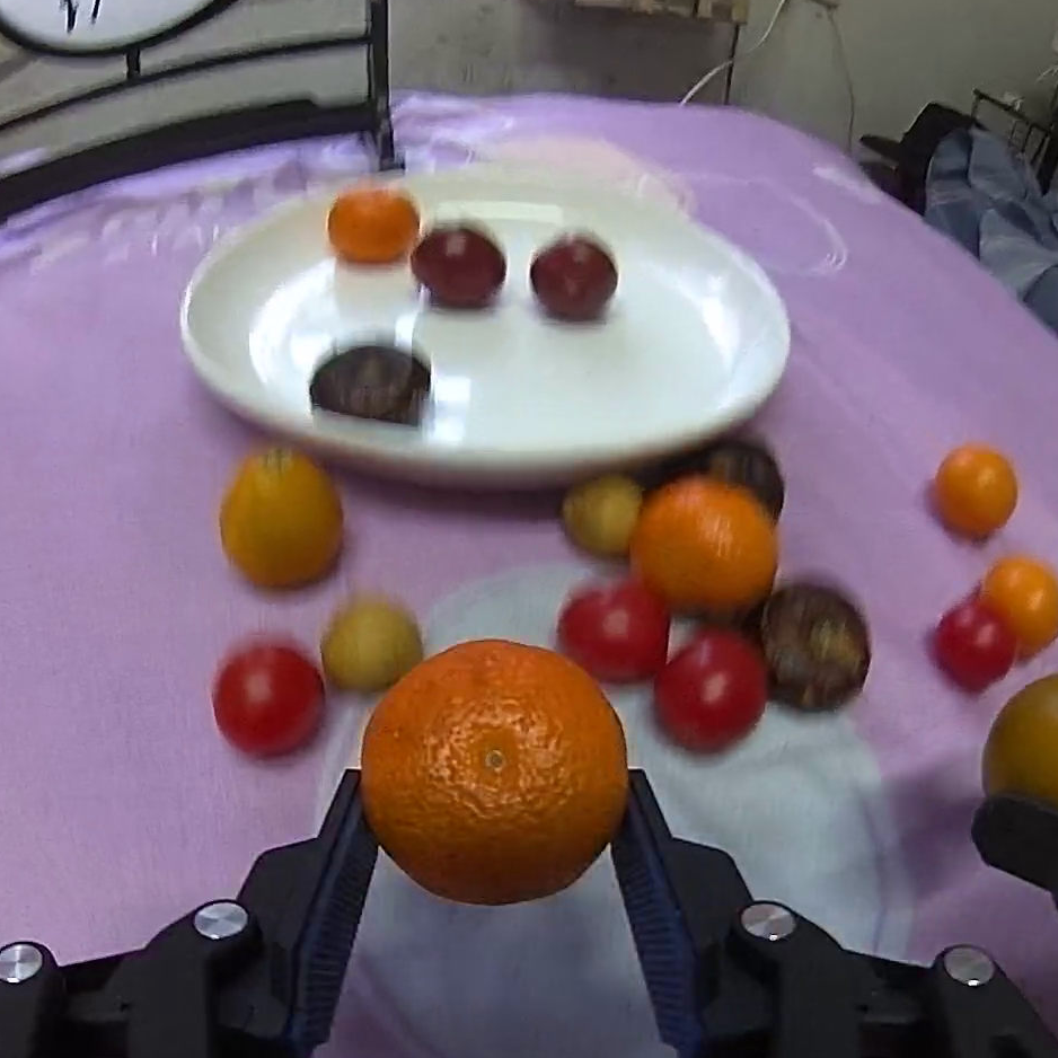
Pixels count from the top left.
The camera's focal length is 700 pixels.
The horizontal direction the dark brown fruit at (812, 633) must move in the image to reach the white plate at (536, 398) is left.
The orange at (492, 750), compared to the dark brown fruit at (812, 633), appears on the left side in the image.
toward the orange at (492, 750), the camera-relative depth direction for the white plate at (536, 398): closer
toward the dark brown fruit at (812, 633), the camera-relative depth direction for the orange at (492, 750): farther
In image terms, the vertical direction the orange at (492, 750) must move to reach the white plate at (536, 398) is up.
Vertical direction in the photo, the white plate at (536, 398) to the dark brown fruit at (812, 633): down.
